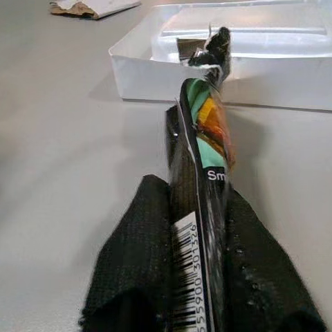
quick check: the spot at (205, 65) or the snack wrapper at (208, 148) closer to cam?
The snack wrapper at (208, 148).
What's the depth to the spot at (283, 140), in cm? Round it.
Approx. 15 centimetres.
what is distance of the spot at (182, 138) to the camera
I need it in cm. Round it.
Approx. 9 centimetres.
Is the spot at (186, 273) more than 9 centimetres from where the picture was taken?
No.
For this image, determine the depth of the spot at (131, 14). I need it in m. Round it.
Approx. 0.36 metres.
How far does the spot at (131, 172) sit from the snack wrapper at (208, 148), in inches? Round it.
Approx. 3 inches.
